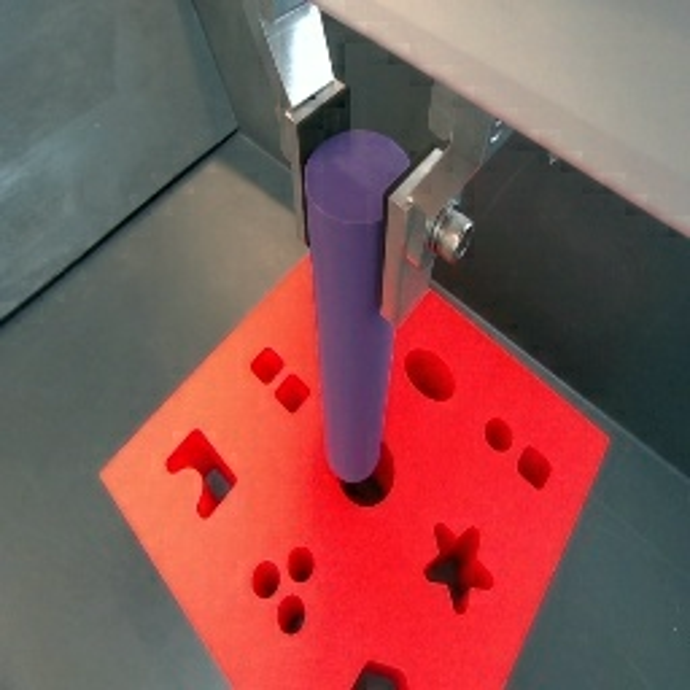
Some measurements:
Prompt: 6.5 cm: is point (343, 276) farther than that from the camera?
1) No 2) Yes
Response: 2

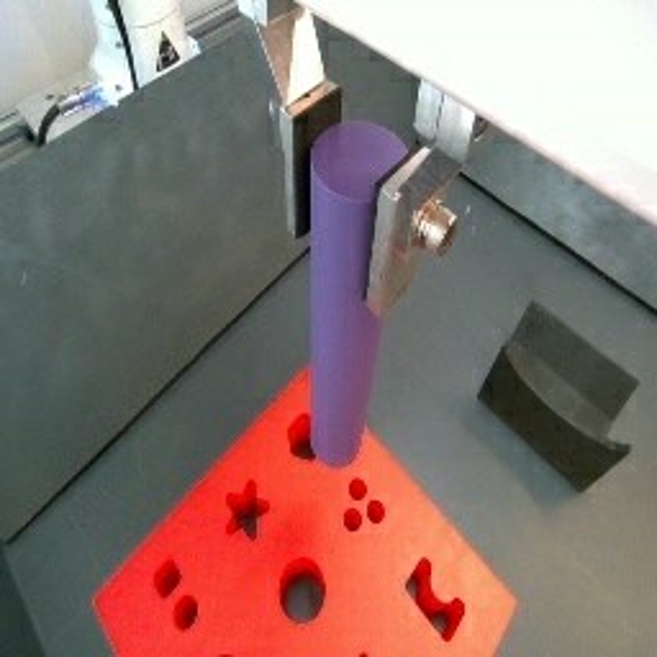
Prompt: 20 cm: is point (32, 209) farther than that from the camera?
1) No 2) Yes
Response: 2

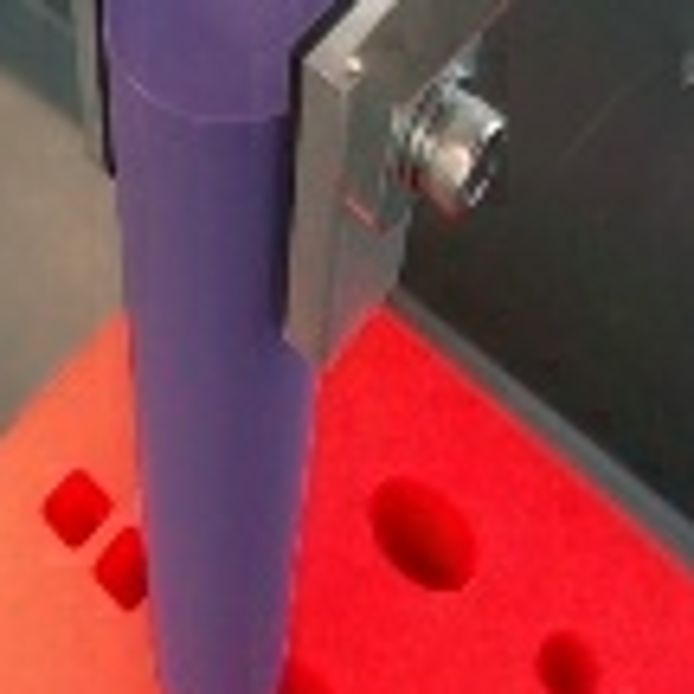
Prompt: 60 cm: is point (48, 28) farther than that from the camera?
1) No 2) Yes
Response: 1

